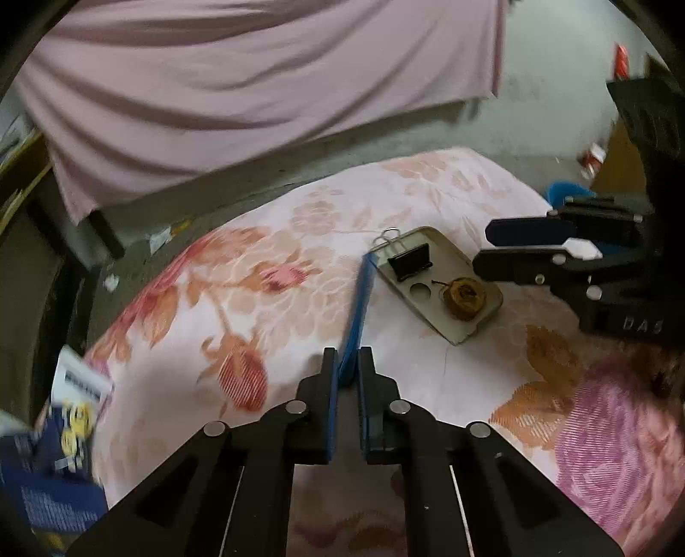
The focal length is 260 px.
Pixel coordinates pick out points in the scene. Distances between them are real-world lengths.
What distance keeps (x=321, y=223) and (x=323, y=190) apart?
3.0 centimetres

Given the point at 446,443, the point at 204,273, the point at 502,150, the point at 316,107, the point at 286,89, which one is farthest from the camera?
the point at 502,150

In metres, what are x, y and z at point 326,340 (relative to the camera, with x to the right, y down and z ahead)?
(-0.007, 0.020, 0.102)

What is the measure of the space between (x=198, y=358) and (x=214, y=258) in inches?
2.30

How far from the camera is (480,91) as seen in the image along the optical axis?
78.8 centimetres

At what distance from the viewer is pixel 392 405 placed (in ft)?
0.25

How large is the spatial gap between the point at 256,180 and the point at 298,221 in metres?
0.95

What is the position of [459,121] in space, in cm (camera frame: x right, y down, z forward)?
(57.5, -83.0, 102.0)

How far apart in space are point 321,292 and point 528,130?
1884mm

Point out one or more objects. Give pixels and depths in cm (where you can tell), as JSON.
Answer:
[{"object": "black binder clip", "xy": [409, 262], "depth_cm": 12.4}, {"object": "long blue plastic strip", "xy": [358, 309]}, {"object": "brown fruit scrap", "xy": [465, 294], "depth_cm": 11.1}, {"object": "beige phone case", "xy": [445, 279], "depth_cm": 12.0}]

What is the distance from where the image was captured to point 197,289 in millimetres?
119

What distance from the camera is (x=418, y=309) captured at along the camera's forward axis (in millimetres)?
110

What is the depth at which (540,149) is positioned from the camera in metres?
1.30

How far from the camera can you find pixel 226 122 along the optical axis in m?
0.64

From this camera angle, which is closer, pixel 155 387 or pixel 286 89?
pixel 155 387

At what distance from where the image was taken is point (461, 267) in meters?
0.12

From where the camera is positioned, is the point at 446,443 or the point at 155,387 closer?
the point at 446,443

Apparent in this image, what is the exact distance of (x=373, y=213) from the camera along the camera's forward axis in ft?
0.49
